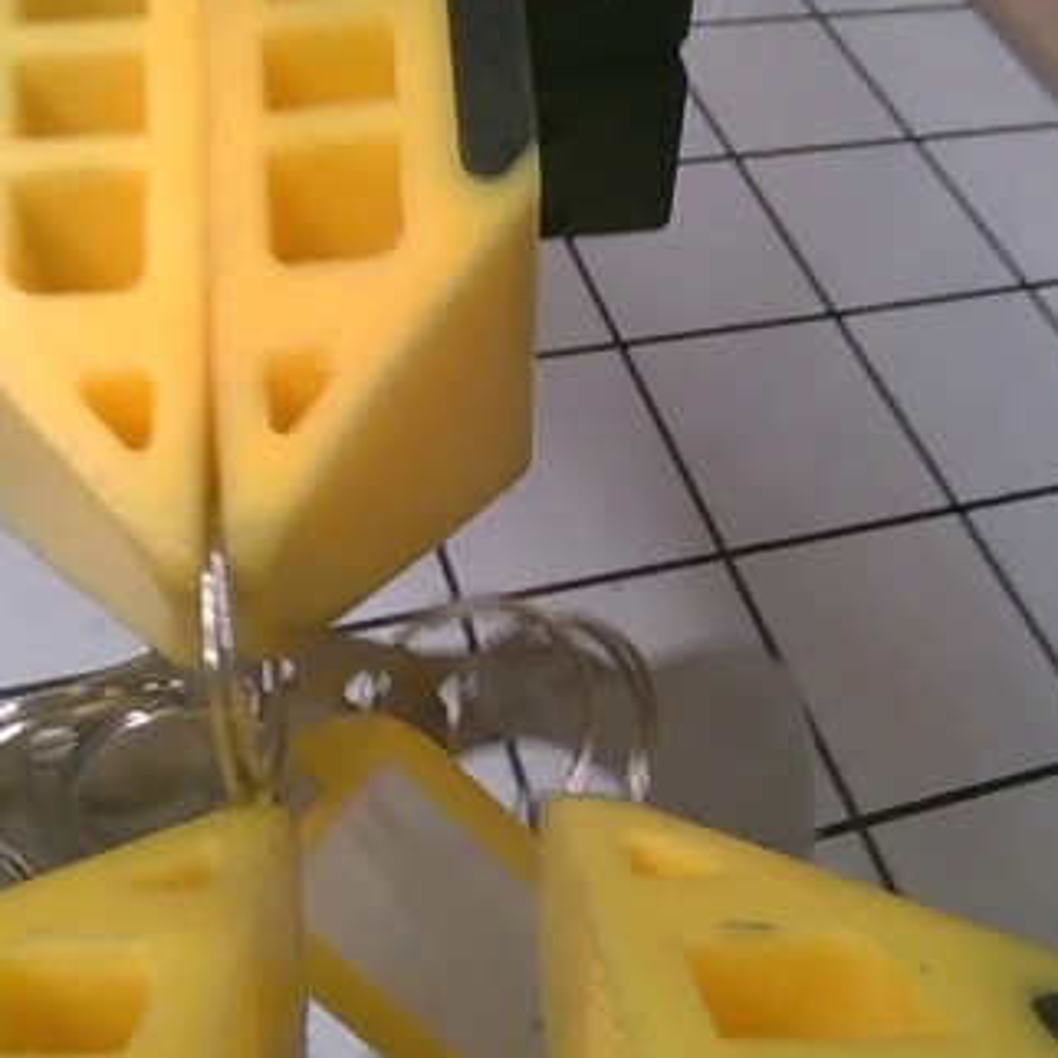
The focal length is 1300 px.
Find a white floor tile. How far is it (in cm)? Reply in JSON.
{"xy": [931, 691], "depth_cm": 43.5}
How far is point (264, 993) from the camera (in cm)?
7.5
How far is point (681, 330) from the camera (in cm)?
52.7
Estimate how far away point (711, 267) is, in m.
0.552
